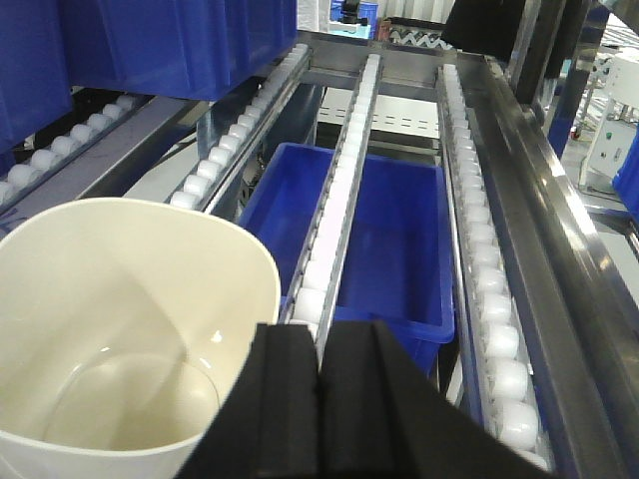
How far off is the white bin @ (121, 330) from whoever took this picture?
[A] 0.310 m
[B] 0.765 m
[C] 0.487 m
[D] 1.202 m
A
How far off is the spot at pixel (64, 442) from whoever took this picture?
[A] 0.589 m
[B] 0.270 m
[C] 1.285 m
B
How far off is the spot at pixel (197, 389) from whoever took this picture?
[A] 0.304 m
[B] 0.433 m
A
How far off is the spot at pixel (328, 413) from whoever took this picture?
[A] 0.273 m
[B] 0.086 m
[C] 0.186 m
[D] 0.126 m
B
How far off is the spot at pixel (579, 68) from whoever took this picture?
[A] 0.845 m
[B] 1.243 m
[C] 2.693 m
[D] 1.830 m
A
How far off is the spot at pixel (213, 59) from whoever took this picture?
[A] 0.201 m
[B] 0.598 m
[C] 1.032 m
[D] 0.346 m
B
